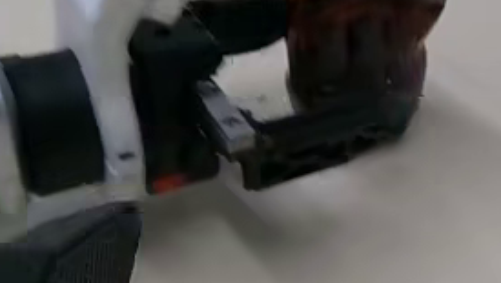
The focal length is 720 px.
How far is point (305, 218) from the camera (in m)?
0.287
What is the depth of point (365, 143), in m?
0.280
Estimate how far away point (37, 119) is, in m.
0.206
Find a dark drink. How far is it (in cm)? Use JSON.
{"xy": [365, 13], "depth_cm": 26.4}
